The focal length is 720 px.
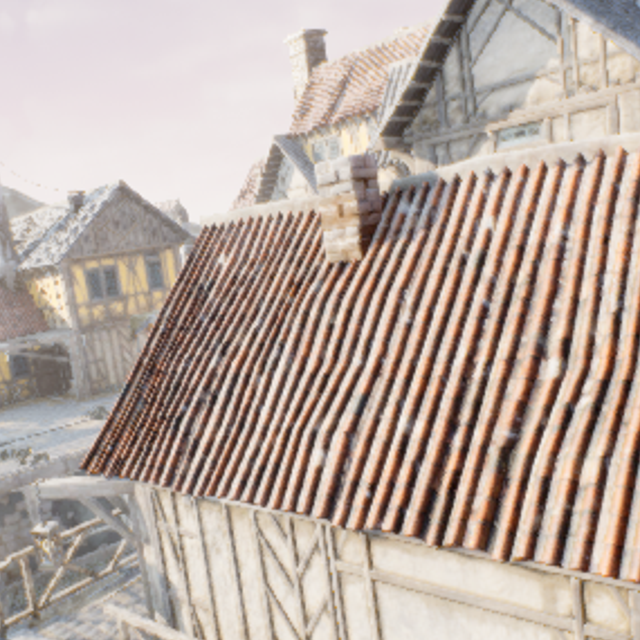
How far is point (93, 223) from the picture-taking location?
29.8 m

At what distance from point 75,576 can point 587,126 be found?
56.4 ft

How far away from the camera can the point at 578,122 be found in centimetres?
1322

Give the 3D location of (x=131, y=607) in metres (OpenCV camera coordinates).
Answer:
(-3.11, 4.72, 11.25)

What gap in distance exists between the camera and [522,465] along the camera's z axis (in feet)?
19.9

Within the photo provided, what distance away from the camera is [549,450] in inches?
236

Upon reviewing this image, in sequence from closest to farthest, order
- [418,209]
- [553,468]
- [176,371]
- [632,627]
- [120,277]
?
[632,627], [553,468], [418,209], [176,371], [120,277]

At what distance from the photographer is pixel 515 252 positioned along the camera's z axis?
7.45 metres

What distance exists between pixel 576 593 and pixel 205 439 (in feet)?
13.7

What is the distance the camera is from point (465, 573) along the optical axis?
6087 millimetres

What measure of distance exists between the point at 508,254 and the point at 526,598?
330cm

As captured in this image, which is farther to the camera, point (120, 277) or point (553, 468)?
point (120, 277)

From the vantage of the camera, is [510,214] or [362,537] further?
[510,214]

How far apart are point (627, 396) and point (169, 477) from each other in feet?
15.5

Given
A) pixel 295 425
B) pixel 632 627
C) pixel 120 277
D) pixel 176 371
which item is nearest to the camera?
pixel 632 627

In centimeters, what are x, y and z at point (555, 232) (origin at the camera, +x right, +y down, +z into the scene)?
(217, -81, 734)

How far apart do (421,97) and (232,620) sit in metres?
10.7

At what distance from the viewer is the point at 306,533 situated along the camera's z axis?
706 cm

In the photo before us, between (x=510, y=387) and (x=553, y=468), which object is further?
(x=510, y=387)

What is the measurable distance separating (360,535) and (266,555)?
135cm

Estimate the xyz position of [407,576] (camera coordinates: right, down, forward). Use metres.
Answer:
(0.73, 2.26, 6.44)

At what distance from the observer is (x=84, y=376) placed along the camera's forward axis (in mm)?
29768

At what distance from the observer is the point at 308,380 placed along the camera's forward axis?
25.7 feet
